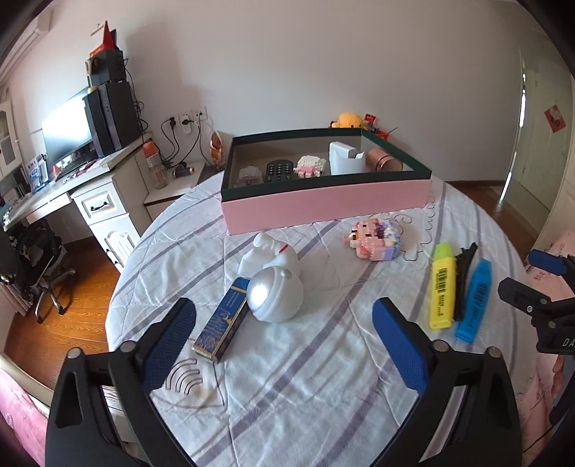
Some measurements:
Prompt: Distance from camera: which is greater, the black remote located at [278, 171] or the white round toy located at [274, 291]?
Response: The black remote, I'd say.

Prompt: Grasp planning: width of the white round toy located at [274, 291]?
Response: Roughly 4.2 cm.

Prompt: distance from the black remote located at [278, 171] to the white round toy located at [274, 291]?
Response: Around 23.8 cm, point to point.

